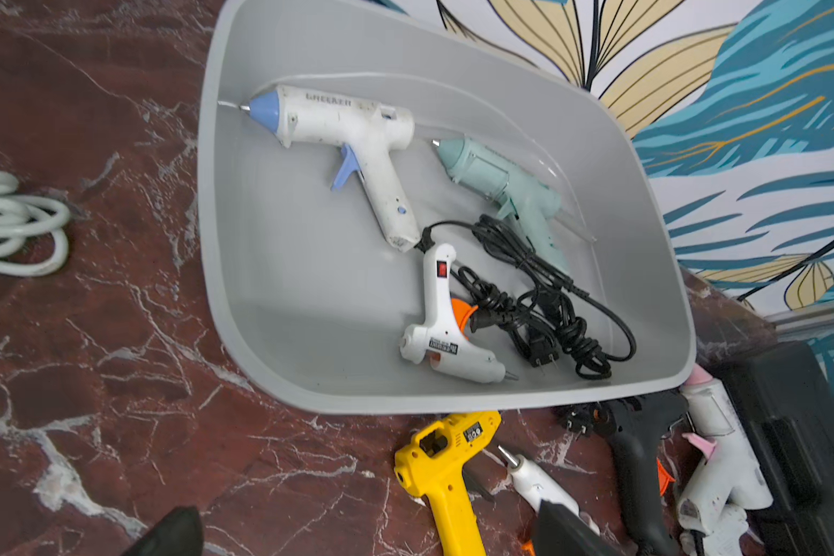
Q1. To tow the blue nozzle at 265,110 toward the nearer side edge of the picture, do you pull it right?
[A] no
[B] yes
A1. [A]

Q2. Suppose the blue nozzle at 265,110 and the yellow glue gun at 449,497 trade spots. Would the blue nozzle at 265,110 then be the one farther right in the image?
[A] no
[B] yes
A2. [B]

